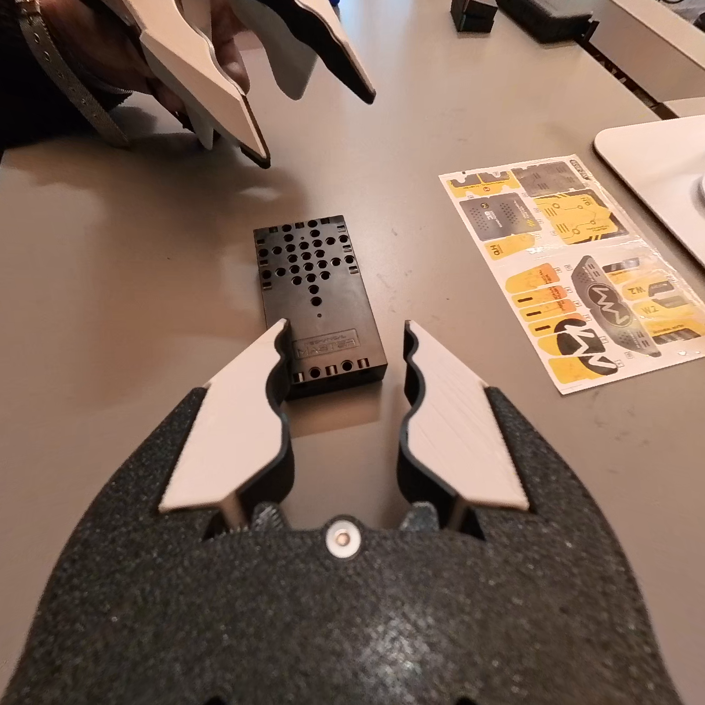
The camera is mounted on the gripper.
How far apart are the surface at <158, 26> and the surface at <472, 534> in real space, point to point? about 215 mm
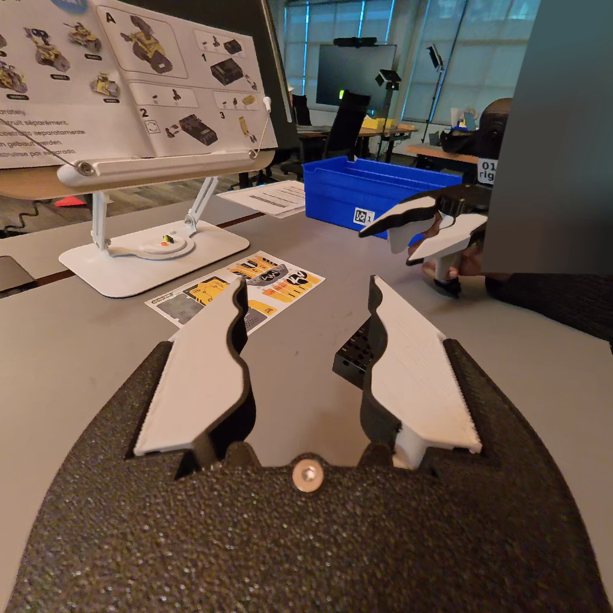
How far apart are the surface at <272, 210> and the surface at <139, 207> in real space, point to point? about 2474 mm
